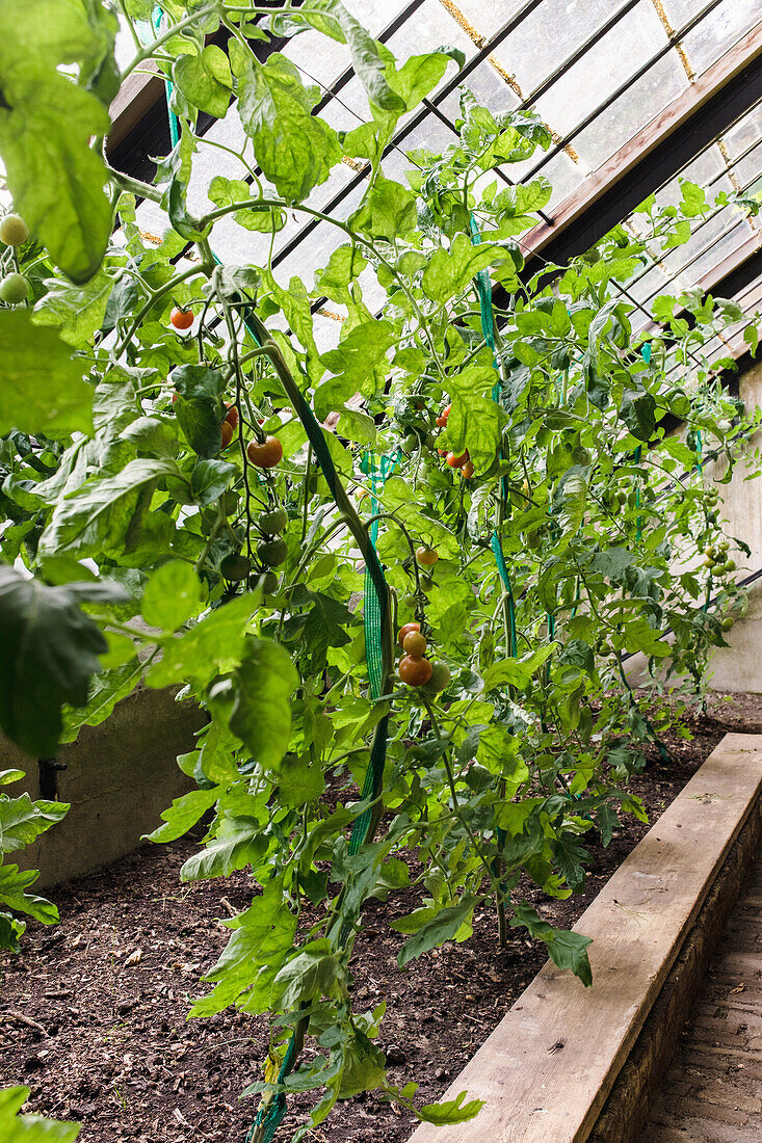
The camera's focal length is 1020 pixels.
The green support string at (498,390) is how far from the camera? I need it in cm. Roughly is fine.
208 cm
